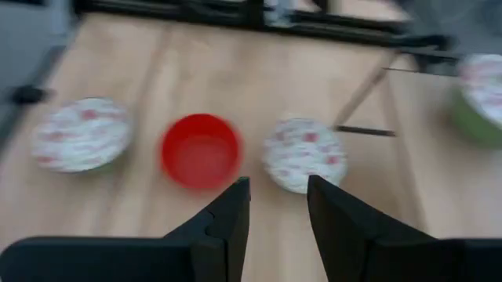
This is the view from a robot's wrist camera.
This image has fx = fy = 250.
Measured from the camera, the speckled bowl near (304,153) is 41.2 cm away.
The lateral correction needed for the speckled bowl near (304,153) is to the right.
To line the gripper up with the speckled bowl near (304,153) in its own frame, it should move 7.4 cm right and 10.6 cm down.
